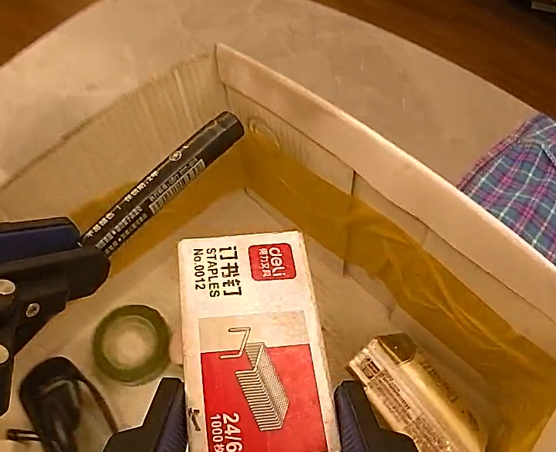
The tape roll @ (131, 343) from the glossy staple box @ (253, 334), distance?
16.8 cm
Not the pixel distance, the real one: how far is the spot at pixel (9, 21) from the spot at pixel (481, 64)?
159.4 cm
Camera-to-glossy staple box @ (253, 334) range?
12.2 cm
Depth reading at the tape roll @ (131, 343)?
26.4 cm
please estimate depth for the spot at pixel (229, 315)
12.4 cm
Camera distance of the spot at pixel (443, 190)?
16.5 cm
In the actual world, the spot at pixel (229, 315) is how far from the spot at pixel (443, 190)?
9.1 cm
